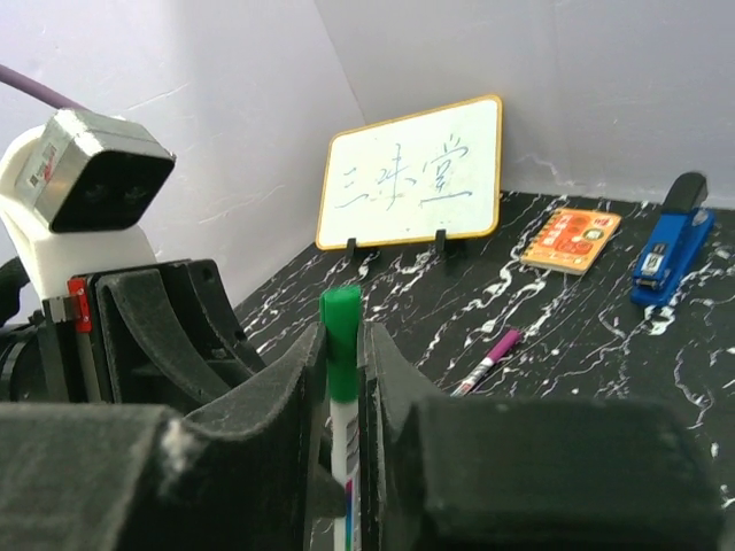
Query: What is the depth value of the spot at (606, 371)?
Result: approx. 394 millimeters
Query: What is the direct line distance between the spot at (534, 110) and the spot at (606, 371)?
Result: approx. 380 millimeters
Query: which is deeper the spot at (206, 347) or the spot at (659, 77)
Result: the spot at (659, 77)
